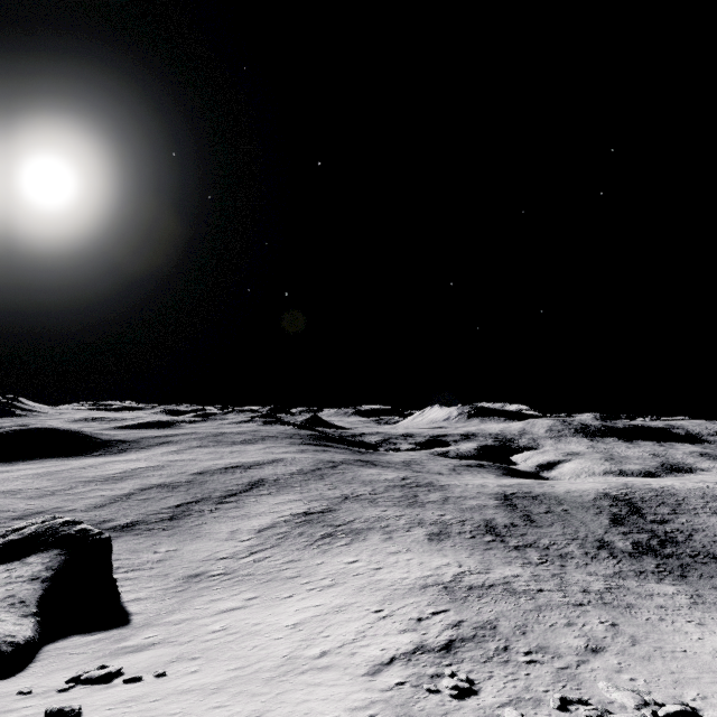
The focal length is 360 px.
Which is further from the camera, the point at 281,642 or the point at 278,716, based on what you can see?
the point at 281,642

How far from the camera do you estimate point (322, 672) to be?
48.9 ft

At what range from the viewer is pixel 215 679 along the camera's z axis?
48.1 ft

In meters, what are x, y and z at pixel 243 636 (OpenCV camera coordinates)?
(-6.10, 14.79, 19.05)

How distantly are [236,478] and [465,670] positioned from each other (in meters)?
62.9

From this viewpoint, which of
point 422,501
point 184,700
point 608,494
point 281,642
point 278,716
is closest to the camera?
point 278,716

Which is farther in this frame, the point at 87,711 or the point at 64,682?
the point at 64,682

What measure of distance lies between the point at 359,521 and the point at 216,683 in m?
32.5

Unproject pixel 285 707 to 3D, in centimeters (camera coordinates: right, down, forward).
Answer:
(-250, 1190, 1223)

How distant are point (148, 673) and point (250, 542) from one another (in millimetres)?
25373

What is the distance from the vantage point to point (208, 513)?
51031mm

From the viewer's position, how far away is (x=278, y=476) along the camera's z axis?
71.7 metres

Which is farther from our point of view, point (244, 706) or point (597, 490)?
point (597, 490)

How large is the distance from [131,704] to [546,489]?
225 feet

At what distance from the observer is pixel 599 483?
7481 cm

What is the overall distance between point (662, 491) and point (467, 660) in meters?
69.9

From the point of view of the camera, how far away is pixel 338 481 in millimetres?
67688

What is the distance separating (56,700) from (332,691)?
33.9ft

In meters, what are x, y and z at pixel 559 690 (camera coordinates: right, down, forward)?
(7.75, 12.80, 13.81)

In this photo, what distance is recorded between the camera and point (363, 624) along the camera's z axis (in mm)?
19719

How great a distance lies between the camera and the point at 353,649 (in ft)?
55.9

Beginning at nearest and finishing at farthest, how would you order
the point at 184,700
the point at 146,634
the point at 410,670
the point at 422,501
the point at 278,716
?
the point at 278,716 → the point at 184,700 → the point at 410,670 → the point at 146,634 → the point at 422,501

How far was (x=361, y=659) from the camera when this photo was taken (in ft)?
52.6
